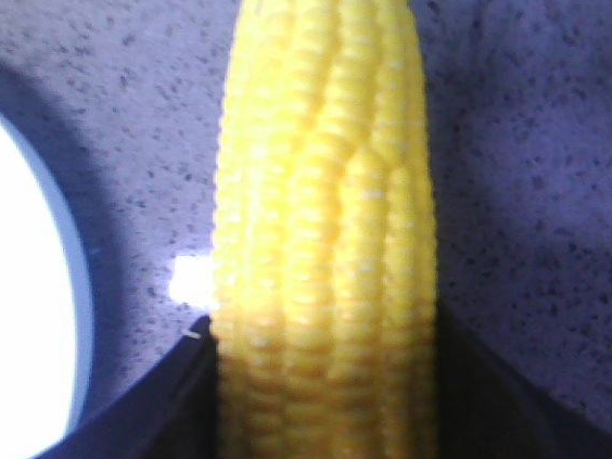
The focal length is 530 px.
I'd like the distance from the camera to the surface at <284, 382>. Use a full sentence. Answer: The depth of the surface at <284, 382> is 8.6 cm.
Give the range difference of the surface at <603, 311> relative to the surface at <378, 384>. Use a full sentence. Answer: The depth of the surface at <603, 311> minus the depth of the surface at <378, 384> comes out to 5.5 cm.
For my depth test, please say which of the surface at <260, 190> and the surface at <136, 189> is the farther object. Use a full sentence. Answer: Looking at the surface at <260, 190> and the surface at <136, 189>, the one further back is the surface at <136, 189>.
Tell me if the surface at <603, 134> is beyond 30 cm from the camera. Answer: no
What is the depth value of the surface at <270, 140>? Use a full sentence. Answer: The surface at <270, 140> sits 9.7 cm from the camera.
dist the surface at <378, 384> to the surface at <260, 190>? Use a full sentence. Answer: The distance separating the surface at <378, 384> and the surface at <260, 190> is roughly 3.9 cm.
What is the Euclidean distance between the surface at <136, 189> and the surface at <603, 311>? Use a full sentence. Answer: The Euclidean distance from the surface at <136, 189> to the surface at <603, 311> measures 14.0 cm.
